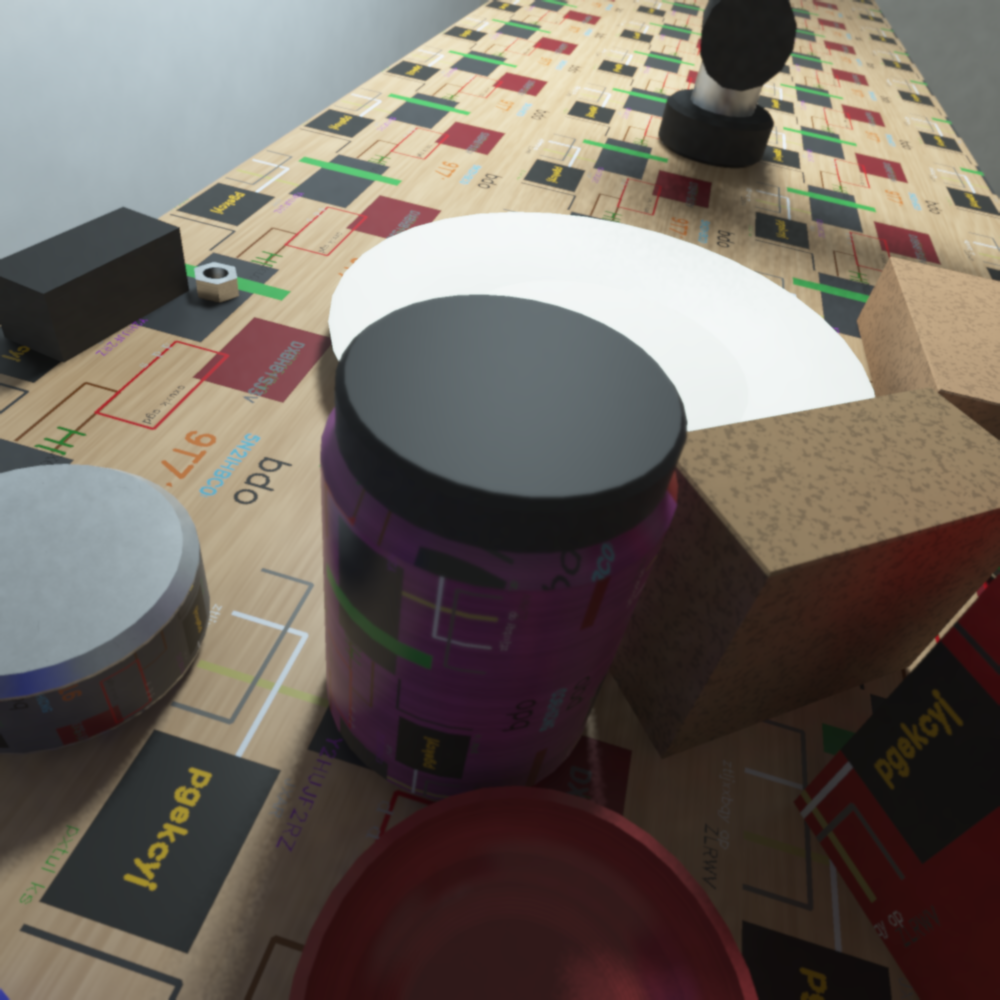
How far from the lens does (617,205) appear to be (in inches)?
21.26

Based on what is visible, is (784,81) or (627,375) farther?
(784,81)

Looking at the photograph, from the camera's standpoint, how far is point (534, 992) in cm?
17.9

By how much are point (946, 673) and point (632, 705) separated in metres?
0.095

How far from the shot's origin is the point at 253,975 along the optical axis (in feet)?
0.582

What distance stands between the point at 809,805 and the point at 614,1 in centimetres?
115.7

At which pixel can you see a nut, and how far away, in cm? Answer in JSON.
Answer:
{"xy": [216, 282], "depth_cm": 37.3}

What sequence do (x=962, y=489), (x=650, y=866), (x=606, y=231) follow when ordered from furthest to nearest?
(x=606, y=231) > (x=962, y=489) > (x=650, y=866)

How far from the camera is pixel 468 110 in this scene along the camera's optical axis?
64.3cm

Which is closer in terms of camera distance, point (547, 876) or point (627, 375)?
point (627, 375)

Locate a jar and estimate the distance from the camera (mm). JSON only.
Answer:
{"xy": [486, 532], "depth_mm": 140}

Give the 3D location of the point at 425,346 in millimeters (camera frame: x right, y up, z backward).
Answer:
(-16, 33, -166)

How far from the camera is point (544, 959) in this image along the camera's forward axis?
0.185m

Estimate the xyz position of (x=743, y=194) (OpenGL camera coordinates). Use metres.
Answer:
(0.188, 0.236, -0.591)

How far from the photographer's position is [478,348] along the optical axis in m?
0.168

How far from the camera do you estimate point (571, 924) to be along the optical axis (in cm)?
19.0

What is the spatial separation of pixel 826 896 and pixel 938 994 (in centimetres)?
3.1

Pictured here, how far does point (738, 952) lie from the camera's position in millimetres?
171

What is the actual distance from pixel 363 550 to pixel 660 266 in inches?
13.93
